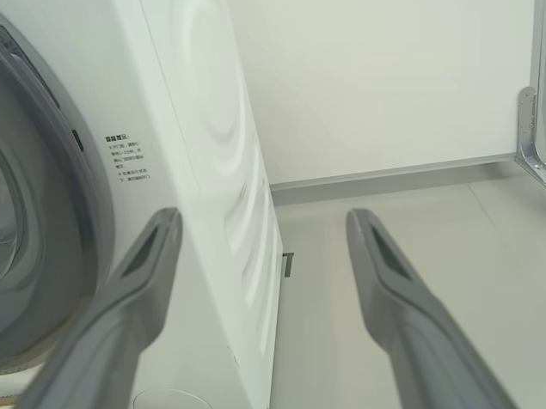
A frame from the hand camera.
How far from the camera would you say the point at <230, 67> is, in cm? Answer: The depth of the point at <230, 67> is 65.3 cm.
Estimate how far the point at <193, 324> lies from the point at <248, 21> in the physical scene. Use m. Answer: Measured point to point, the point at <248, 21> and the point at <193, 324> are 0.688 m apart.
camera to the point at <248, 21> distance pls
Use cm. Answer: From where the picture was taken, the point at <248, 21> is about 90.1 cm away.
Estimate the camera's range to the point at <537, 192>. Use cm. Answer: In this image, the depth of the point at <537, 192> is roughly 96.2 cm.
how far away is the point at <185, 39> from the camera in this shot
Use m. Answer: In this image, the depth of the point at <185, 39> is roughly 0.451 m.
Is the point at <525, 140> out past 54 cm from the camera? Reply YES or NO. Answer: YES
